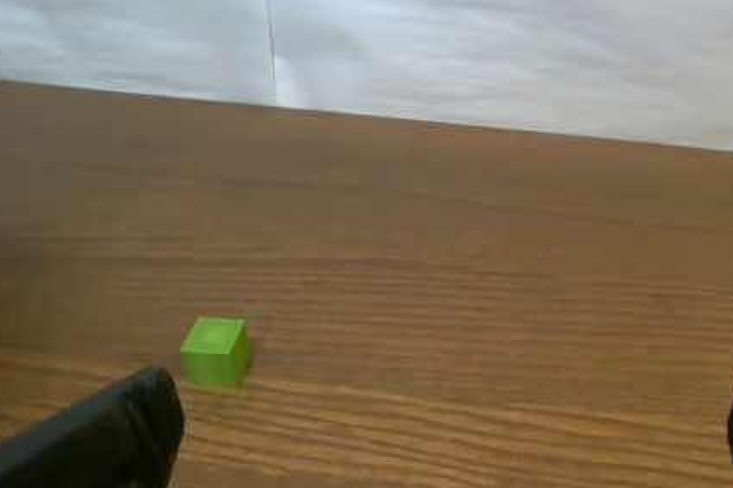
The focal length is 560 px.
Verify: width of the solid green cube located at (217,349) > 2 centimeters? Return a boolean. True
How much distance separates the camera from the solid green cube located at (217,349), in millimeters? 297 millimeters
